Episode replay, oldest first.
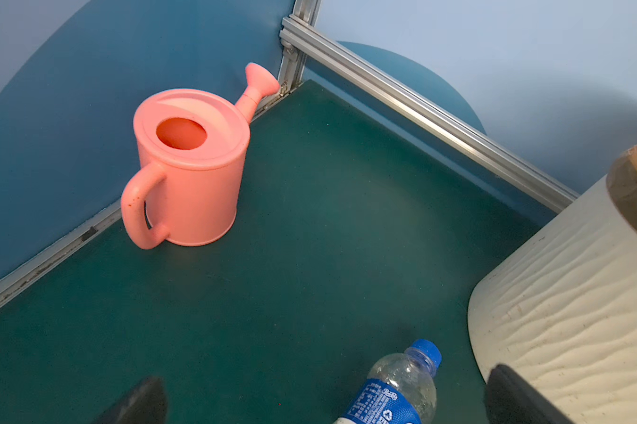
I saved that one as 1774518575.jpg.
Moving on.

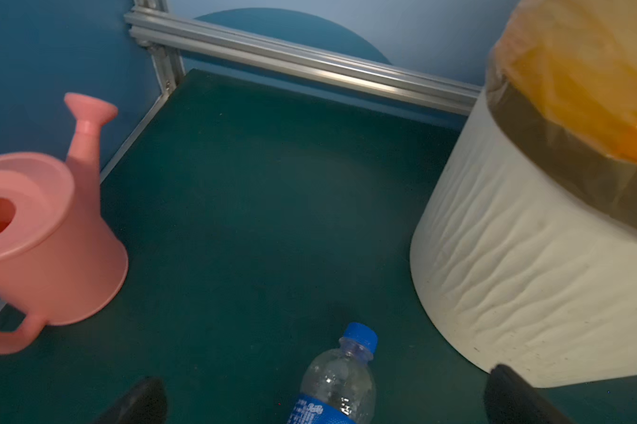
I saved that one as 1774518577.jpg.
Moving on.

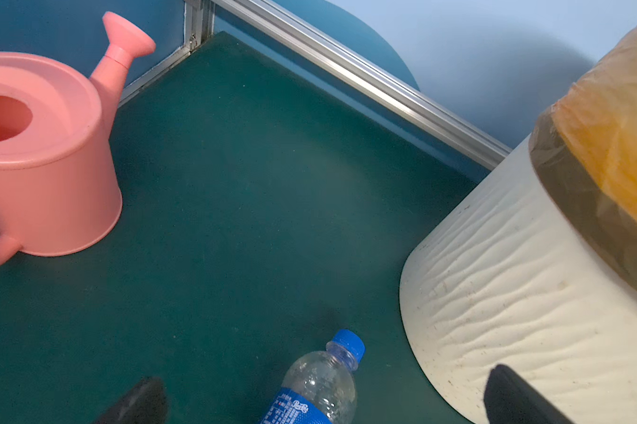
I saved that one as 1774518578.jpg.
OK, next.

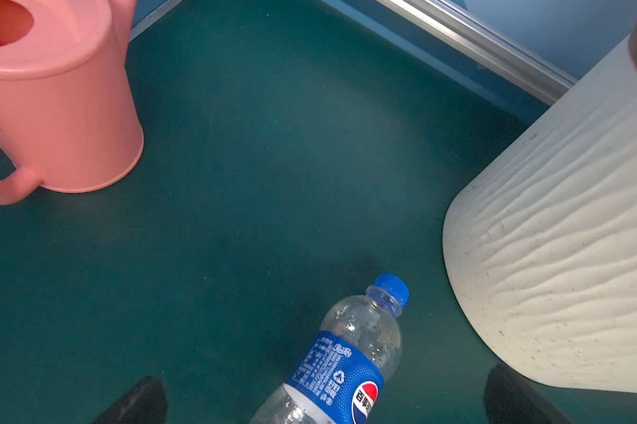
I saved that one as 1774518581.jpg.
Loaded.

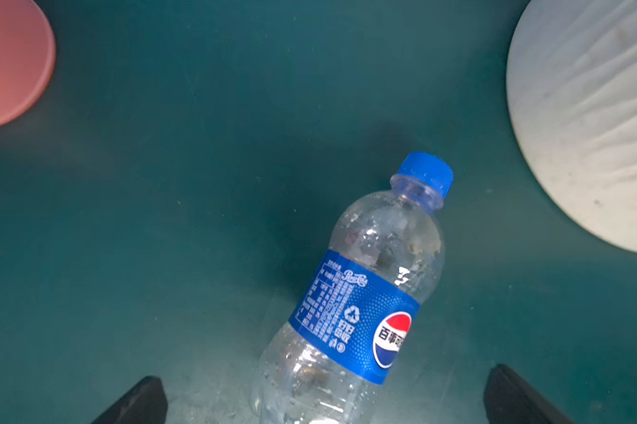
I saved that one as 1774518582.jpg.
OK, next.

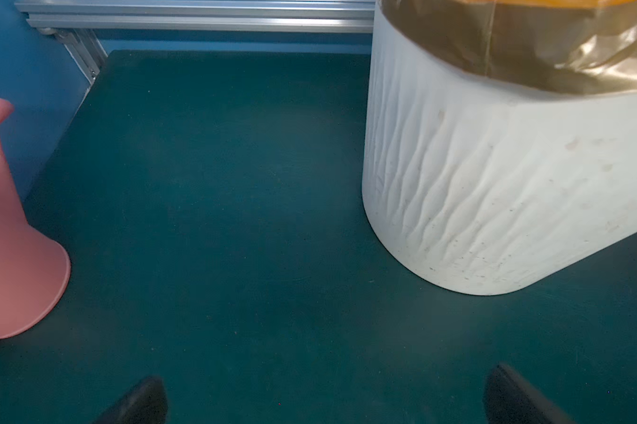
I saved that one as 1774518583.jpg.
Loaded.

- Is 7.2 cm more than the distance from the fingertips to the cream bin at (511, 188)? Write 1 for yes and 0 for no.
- 0
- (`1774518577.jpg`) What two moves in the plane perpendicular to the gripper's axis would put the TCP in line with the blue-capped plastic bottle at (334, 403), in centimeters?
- right: 1.3 cm, then down: 14.1 cm
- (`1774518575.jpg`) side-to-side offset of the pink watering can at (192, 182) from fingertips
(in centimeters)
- left: 10.3 cm
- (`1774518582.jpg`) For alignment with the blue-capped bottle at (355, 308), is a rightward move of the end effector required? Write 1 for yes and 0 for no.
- 1
